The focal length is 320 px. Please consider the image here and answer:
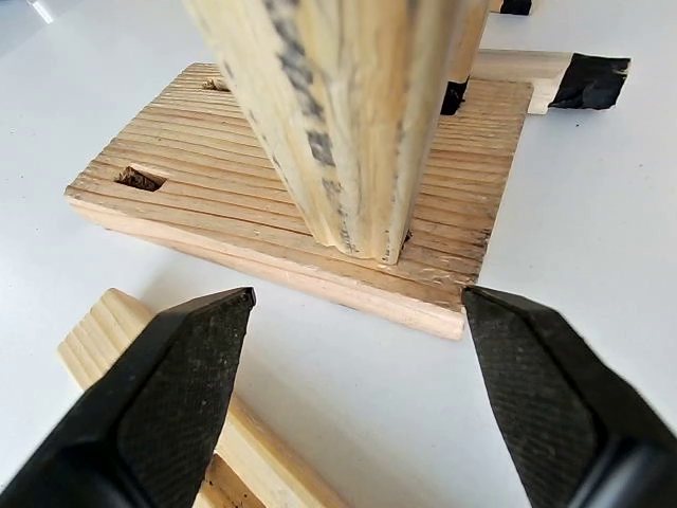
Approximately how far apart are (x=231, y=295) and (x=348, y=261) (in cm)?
5.7

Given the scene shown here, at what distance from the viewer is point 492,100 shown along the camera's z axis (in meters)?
0.175

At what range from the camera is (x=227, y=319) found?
3.31 inches

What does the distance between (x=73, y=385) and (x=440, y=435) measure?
0.179 meters

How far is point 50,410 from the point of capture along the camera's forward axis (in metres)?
0.157

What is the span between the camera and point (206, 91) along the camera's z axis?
0.224 metres

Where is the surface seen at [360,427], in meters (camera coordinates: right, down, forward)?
(0.005, 0.060, 0.127)

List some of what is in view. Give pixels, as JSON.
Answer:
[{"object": "leg", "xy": [340, 116]}]

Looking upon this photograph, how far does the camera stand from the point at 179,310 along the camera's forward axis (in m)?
0.073

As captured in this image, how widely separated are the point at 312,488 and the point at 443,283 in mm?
85

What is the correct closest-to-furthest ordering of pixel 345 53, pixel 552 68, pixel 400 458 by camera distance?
pixel 345 53 < pixel 400 458 < pixel 552 68

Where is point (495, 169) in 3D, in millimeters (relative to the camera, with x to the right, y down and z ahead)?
(68, -48, 147)

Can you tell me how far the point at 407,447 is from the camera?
4.72 inches

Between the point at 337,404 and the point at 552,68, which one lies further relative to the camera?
the point at 552,68

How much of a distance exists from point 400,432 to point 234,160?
0.529 ft

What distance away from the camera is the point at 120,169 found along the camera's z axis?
0.195 m

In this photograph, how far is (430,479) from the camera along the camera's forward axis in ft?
0.372
